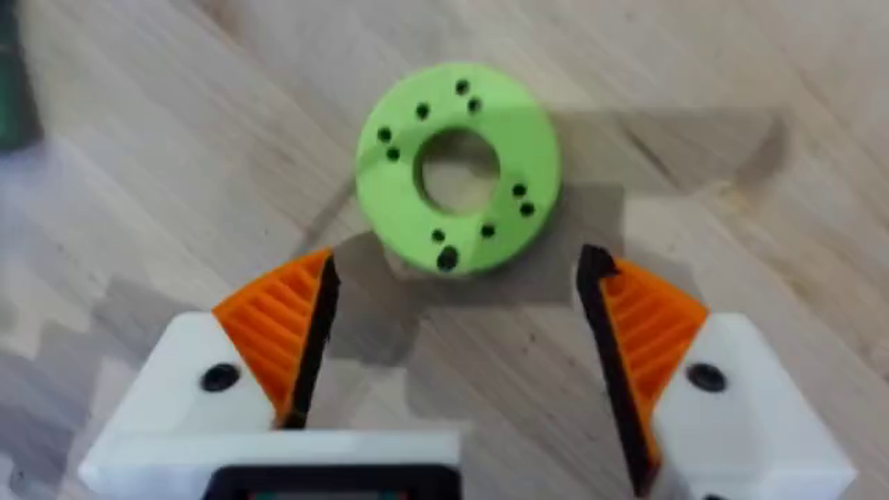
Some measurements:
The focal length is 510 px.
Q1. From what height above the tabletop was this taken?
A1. about 9.3 in

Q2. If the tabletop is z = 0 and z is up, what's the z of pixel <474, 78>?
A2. about 0.8 in

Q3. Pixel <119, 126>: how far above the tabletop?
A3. about 0.0 in

